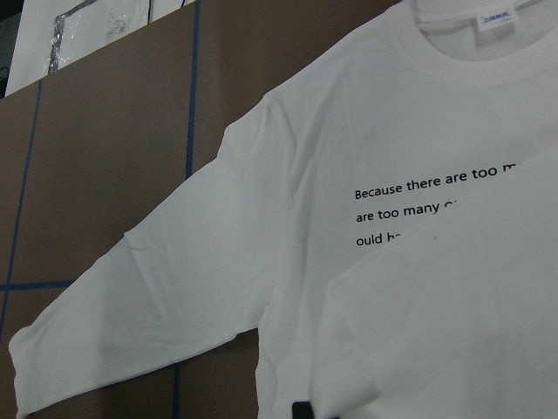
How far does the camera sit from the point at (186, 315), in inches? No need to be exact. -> 18
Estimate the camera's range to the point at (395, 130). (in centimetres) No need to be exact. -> 39
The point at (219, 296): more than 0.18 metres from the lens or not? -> yes
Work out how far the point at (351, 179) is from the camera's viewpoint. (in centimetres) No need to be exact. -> 40
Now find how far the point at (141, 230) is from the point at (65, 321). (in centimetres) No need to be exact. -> 18
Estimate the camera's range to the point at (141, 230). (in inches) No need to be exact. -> 21
